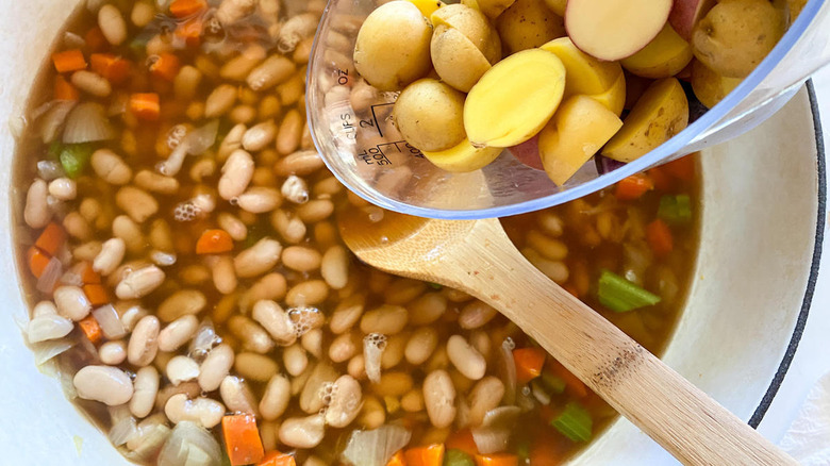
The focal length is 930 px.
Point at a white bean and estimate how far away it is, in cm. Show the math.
Pixel: (103, 385)
Opposite edges: (72, 379), (132, 390)
Span in the image = sqrt((132 - 72)^2 + (390 - 379)^2) = 61 px
Actual span: about 2.1 cm
Depth = focal length * actual span / span in the image = 930 * 2.1 / 61 = 32.0 cm
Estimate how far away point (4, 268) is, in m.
0.347
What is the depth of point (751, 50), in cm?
23.9
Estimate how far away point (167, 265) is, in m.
0.341
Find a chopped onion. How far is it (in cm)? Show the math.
Pixel: (87, 125)
Opposite edges: (64, 129), (109, 121)
Span in the image = sqrt((109 - 64)^2 + (129 - 121)^2) = 46 px
Actual span: about 1.7 cm
Depth = focal length * actual span / span in the image = 930 * 1.7 / 46 = 34.4 cm
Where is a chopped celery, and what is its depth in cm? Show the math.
Pixel: (623, 294)
Opposite edges: (599, 285), (656, 303)
Span in the image = sqrt((656 - 599)^2 + (303 - 285)^2) = 60 px
Actual span: about 2.1 cm
Depth = focal length * actual span / span in the image = 930 * 2.1 / 60 = 32.5 cm
